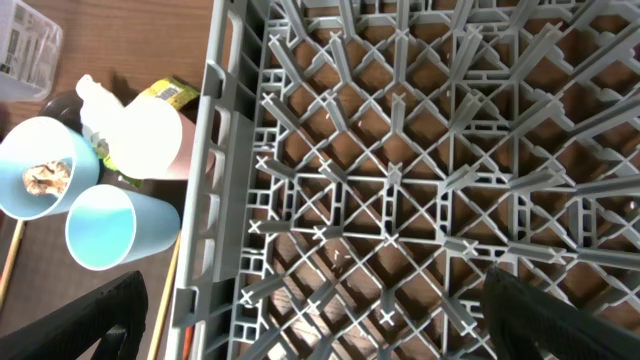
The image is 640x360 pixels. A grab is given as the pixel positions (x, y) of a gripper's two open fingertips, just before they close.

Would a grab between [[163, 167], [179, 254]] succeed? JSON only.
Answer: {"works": false, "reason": "slips"}

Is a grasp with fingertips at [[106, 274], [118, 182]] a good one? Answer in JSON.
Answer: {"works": true}

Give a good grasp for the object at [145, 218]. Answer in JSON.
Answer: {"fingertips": [[117, 275], [127, 182]]}

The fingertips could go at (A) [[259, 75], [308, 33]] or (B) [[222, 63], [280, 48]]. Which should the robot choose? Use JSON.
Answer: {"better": "A", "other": "finger_hits_object"}

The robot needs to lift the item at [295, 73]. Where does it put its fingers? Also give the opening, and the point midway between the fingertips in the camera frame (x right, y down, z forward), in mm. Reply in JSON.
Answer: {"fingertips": [[272, 63], [295, 47]], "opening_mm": 26, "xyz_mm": [-30, -113, 298]}

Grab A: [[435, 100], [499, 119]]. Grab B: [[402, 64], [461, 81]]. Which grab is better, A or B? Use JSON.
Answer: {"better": "A", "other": "misses"}

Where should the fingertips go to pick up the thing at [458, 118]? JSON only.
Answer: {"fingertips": [[431, 103], [501, 120]]}

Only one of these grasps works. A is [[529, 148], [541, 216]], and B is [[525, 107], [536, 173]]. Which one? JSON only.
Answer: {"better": "A", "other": "finger_hits_object"}

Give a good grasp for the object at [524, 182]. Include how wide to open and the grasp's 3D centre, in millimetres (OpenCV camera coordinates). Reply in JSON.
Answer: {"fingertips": [[508, 191], [565, 169]], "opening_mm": 44, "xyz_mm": [167, 2, 245]}

